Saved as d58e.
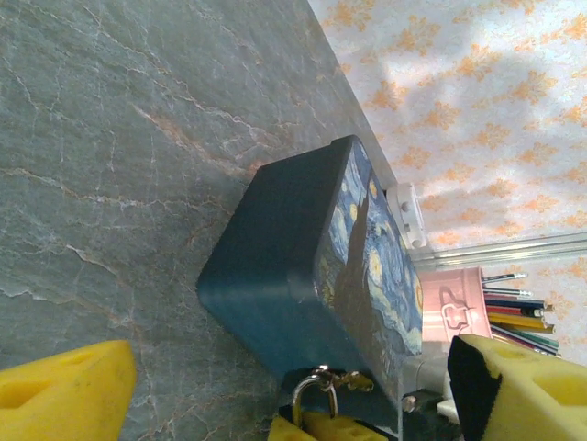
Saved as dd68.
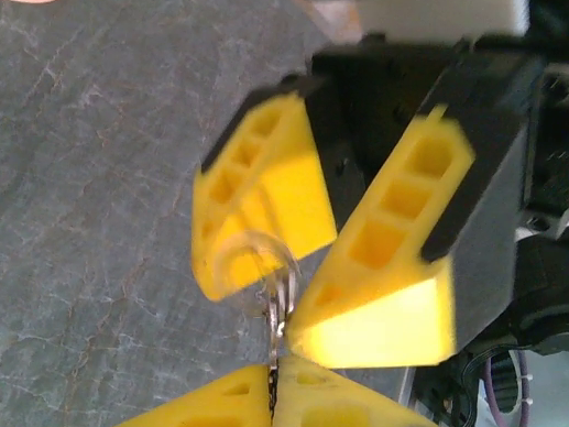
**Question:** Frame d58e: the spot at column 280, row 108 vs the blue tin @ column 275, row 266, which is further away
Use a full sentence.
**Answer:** From the camera's viewpoint, the farther of the spot at column 280, row 108 and the blue tin @ column 275, row 266 is the spot at column 280, row 108.

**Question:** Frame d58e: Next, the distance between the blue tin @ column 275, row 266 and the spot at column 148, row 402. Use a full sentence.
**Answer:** The spot at column 148, row 402 lies at a distance from the blue tin @ column 275, row 266 of about 8.2 centimetres.

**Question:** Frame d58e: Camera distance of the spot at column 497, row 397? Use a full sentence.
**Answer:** Measured from the camera, the spot at column 497, row 397 is 7.1 centimetres away.

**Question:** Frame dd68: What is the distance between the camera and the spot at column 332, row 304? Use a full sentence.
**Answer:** The distance between the lens and the spot at column 332, row 304 is 9.1 centimetres.

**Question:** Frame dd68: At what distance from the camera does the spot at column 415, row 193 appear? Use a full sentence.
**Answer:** The spot at column 415, row 193 sits 9.6 centimetres from the camera.

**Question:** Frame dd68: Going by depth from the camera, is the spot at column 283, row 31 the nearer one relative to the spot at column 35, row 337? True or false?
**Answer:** False.

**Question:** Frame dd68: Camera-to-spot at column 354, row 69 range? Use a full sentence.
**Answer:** The spot at column 354, row 69 is at a depth of 13.8 centimetres.

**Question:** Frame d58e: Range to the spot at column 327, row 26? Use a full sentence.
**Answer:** The spot at column 327, row 26 lies at roughly 46.8 centimetres from the camera.

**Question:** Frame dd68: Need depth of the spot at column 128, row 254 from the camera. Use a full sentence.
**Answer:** The depth of the spot at column 128, row 254 is 27.4 centimetres.

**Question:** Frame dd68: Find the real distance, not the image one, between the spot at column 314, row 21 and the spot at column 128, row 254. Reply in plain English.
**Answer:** Straight-line distance, the spot at column 314, row 21 to the spot at column 128, row 254: 43.3 centimetres.

